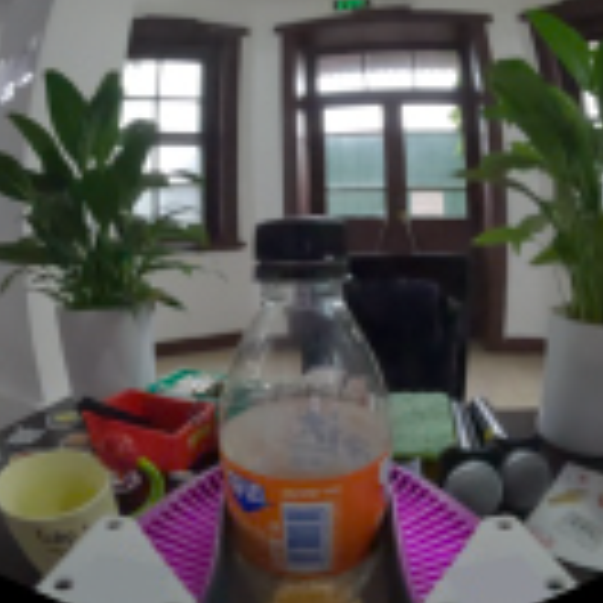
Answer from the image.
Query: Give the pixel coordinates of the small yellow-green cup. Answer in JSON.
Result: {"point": [57, 495]}
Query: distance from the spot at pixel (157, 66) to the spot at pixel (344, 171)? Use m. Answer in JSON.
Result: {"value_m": 1.99}
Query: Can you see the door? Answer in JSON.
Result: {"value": true}
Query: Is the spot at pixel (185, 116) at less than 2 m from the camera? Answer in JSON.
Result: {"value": false}
